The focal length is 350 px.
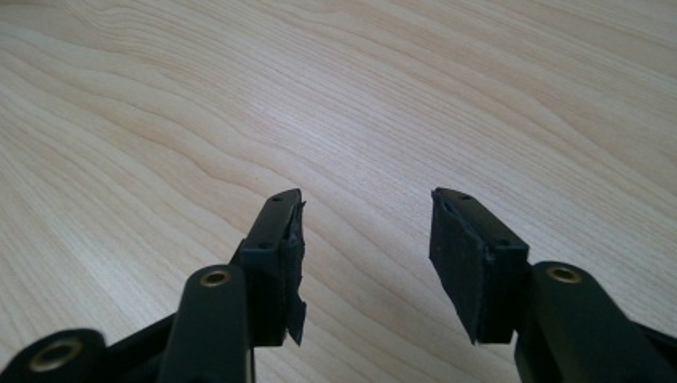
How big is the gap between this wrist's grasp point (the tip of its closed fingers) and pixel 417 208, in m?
0.054

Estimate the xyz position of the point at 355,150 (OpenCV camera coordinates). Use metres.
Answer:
(0.009, -0.020, 0.174)

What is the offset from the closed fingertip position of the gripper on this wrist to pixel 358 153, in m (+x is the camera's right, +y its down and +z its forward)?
(0.001, -0.025, 0.060)

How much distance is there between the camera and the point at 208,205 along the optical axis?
0.168 m

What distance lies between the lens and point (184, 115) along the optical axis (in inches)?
7.57

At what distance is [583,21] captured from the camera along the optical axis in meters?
0.196

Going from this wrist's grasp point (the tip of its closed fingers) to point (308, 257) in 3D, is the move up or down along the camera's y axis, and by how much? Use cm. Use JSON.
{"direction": "down", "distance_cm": 2.3}

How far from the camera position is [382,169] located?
16.8 centimetres

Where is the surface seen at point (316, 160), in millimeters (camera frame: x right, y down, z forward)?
(-10, -15, 173)

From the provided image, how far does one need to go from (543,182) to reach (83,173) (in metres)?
0.230

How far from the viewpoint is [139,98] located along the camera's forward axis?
201mm

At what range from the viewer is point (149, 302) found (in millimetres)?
151

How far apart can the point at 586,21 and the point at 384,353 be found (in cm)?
21.1

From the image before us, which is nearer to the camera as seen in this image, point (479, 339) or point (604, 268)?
point (479, 339)

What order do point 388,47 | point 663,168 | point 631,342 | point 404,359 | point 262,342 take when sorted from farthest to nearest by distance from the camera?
point 388,47 > point 663,168 > point 404,359 > point 262,342 > point 631,342

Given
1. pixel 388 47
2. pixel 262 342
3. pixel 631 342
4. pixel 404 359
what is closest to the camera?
pixel 631 342

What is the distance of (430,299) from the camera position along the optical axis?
5.59 inches

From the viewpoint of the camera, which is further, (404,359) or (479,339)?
(404,359)

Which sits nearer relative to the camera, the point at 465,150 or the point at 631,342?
the point at 631,342

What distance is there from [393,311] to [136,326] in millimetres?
109

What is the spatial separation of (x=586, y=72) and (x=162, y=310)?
239 mm

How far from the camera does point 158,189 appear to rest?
0.174 metres

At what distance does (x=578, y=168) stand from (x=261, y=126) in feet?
0.513

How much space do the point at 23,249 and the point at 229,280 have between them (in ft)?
0.541

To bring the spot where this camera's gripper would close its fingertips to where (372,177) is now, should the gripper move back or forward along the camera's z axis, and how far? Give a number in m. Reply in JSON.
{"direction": "forward", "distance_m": 0.054}

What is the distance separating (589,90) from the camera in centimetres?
17.7

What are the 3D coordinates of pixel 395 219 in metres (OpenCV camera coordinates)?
(0.026, 0.013, 0.157)
